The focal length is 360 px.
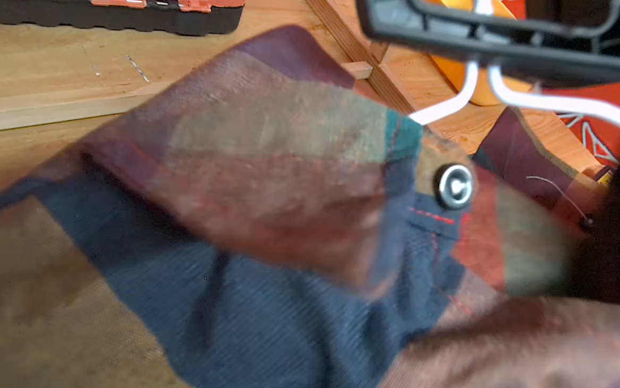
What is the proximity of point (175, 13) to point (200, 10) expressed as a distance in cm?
2.0

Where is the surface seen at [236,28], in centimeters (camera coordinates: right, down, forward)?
(-6.7, -15.1, 39.2)

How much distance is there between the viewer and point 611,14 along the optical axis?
86 millimetres

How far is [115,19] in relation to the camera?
326 millimetres

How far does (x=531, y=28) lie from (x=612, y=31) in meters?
0.023

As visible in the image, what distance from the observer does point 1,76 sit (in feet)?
0.922

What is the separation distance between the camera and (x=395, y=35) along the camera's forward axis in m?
0.102

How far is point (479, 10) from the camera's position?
0.104 metres

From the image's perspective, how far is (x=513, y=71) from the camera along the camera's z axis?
0.104 meters

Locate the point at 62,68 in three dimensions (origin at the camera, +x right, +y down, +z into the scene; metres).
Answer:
(-0.168, -0.080, 0.300)

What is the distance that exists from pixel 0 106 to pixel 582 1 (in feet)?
0.997

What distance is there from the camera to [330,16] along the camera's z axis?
0.445 meters

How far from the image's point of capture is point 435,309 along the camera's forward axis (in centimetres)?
9.0

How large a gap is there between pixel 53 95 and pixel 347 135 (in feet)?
0.809

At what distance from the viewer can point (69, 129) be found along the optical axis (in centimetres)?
27.1

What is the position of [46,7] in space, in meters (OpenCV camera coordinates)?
(-0.177, -0.118, 0.303)
